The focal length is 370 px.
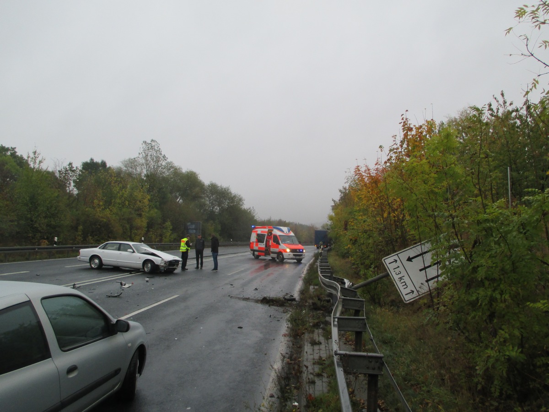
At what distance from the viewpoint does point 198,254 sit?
21.6 m

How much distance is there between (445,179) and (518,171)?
4.47 feet

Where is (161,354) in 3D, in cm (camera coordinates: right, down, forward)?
(-197, 260, 654)

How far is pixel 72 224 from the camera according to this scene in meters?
33.5

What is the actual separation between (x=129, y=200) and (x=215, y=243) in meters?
28.4

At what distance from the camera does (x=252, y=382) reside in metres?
5.45

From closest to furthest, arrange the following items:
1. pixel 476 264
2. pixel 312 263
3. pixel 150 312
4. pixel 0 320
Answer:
pixel 0 320, pixel 476 264, pixel 150 312, pixel 312 263

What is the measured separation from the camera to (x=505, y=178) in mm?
6395

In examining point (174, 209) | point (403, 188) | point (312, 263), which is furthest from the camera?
point (174, 209)

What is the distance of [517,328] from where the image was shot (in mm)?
3504

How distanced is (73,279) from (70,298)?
12.0 m

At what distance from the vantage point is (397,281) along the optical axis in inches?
245

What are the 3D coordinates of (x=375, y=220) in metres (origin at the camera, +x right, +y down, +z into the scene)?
(2.81, 0.40, 10.36)

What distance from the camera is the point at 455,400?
156 inches

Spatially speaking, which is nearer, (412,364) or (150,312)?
(412,364)

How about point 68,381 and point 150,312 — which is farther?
point 150,312

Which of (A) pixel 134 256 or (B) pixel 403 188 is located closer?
(B) pixel 403 188

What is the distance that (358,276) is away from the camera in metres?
15.1

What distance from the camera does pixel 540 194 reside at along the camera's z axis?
138 inches

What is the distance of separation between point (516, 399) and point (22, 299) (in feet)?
15.6

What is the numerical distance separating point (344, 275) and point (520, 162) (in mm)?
10962

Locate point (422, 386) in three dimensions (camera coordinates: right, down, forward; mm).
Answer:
(1801, 2203, 4562)

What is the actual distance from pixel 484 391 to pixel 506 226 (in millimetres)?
1915
